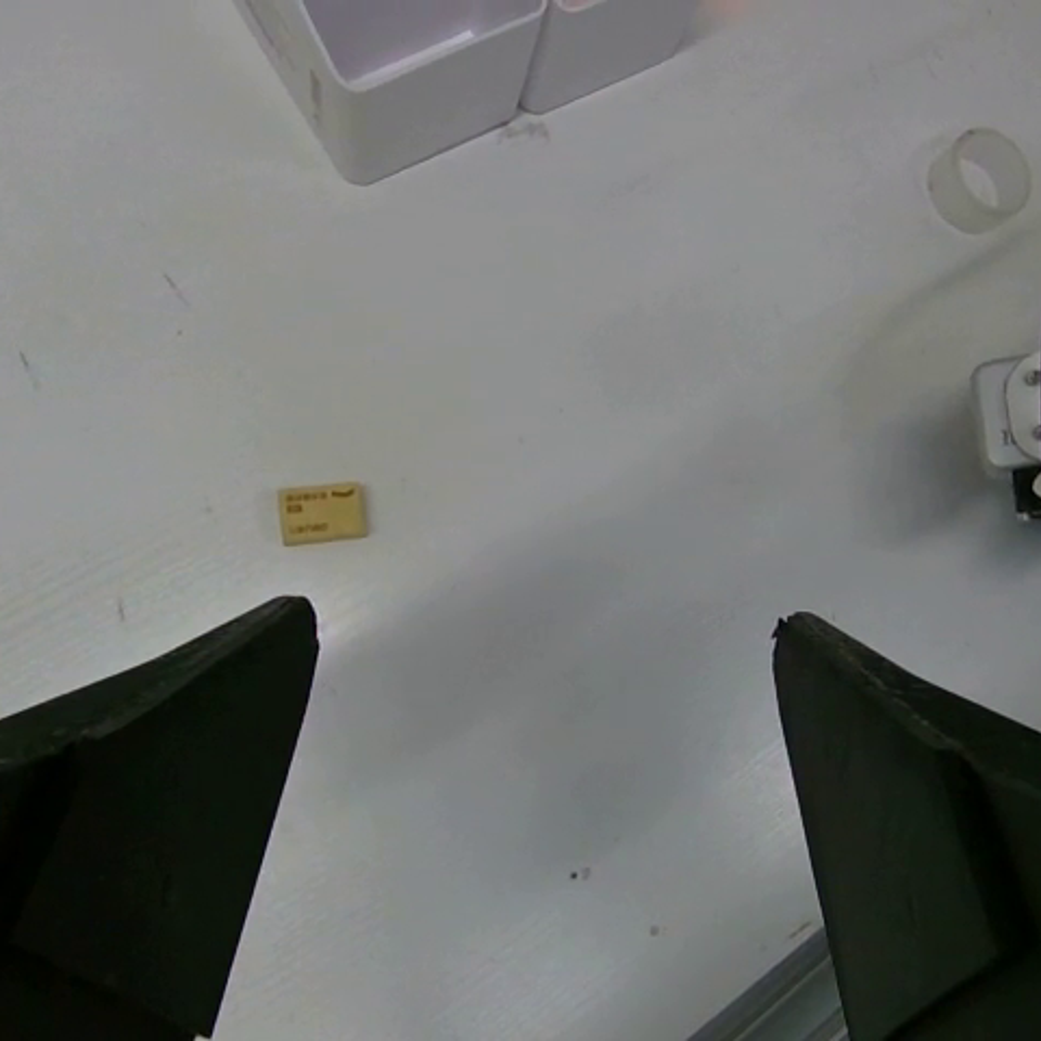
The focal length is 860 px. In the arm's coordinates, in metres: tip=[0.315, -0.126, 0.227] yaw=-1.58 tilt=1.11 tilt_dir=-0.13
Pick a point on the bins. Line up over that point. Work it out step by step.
Bins: pixel (434, 120)
Going straight down, the gripper lands at: (440, 676)
Gap right in the picture: about -0.015 m
Gap up in the picture: about 0.233 m
Picture right, in the arm's axes = (cos(yaw), sin(yaw)) = (cos(-1.58), sin(-1.58)) = (-0.009, -1.000)
Picture up, in the arm's axes = (-sin(yaw), cos(yaw)) = (1.000, -0.009)
Move = gap right * picture right + gap up * picture up = -0.015 * (-0.009, -1.000) + 0.233 * (1.000, -0.009) = (0.233, 0.013) m
Target = tip + move = (0.315, -0.126) + (0.233, 0.013) = (0.548, -0.113) m
Length of the move = sqrt(0.233^2 + 0.013^2) = 0.233 m
Lined up before moving (within 0.02 m)? 0.233 >= 0.02, so no
